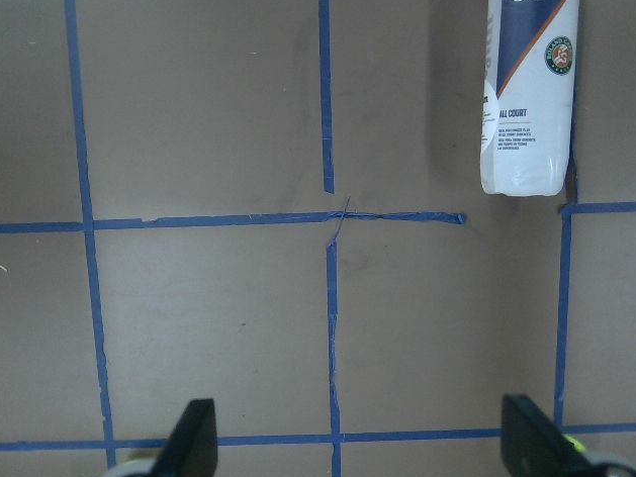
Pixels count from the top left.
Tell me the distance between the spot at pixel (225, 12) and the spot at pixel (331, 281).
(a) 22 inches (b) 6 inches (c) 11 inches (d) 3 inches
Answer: c
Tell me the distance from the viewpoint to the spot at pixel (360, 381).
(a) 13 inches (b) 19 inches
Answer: b
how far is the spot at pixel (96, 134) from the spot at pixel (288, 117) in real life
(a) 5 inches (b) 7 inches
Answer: b
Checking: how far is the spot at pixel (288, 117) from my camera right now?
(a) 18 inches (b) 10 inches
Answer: a
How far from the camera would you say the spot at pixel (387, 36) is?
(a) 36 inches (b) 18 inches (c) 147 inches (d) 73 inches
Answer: b
